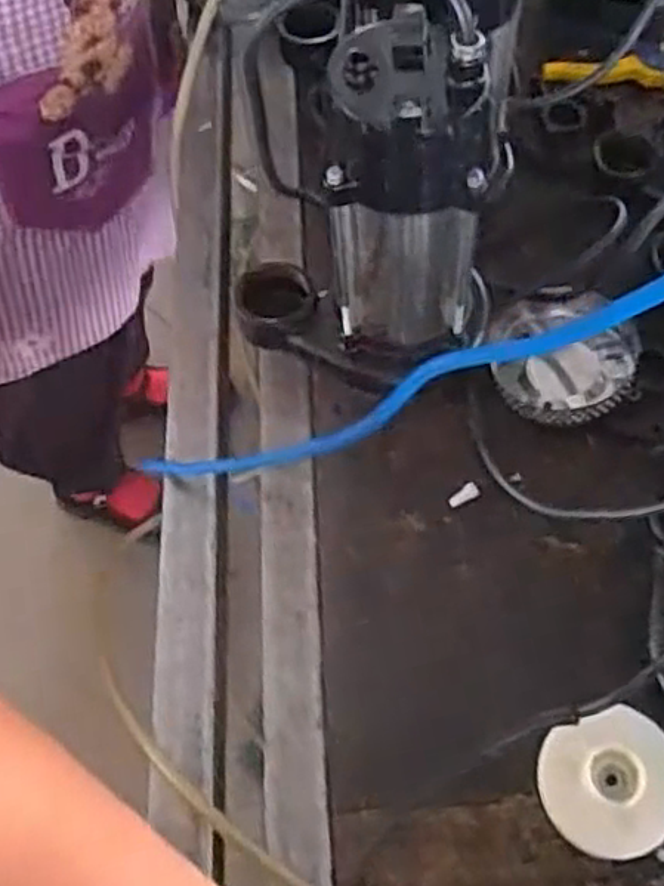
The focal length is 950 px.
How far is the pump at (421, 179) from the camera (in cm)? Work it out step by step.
Edges: (416, 3), (409, 352)
True size ~ 21.9 cm
Size in the image = sqrt((416 - 409)**2 + (352 - 3)**2) = 349 px
Distance from the camera = focal length * true size / size in the image = 950 * 21.9 / 349 = 59.6 cm
